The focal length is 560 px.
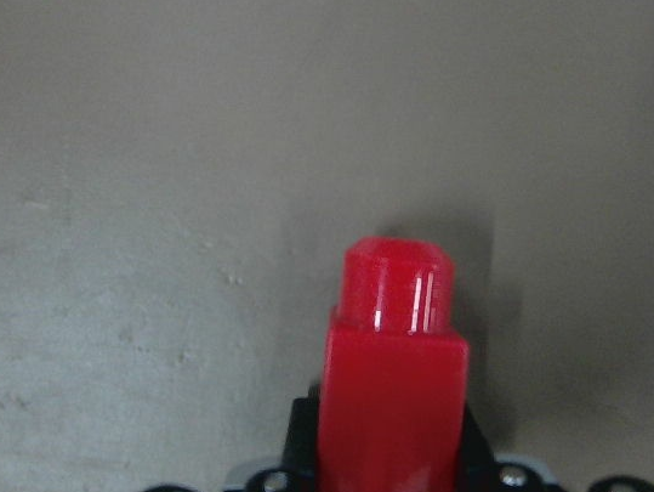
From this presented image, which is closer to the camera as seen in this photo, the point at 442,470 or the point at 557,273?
the point at 442,470

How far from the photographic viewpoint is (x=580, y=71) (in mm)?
145

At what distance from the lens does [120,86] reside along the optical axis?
15.6cm

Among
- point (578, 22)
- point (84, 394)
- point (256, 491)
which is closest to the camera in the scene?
point (256, 491)

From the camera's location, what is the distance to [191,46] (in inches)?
6.05

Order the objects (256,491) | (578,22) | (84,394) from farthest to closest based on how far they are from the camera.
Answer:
1. (84,394)
2. (578,22)
3. (256,491)

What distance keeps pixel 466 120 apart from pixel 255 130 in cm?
5.7

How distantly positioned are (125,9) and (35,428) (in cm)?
12.2

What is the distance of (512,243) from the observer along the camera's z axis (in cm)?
15.0

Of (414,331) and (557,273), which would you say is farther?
(557,273)

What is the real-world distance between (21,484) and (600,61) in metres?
0.201

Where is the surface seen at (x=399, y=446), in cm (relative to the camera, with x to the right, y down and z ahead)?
(1.6, 4.4, 12.4)

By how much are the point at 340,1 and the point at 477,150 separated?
0.054 m

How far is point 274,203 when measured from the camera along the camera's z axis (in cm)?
15.5

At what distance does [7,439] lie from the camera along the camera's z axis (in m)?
0.168

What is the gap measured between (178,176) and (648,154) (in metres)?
0.126

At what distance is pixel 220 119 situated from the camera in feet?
0.507

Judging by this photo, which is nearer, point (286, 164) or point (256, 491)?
point (256, 491)

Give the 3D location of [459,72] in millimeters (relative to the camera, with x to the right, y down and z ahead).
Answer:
(35, -46, 148)

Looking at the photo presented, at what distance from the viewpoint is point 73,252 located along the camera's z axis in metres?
0.161

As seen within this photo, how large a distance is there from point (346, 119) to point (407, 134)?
0.017 m

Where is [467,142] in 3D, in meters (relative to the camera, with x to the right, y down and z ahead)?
(0.038, -0.028, 0.149)

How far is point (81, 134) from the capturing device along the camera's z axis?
0.158 meters
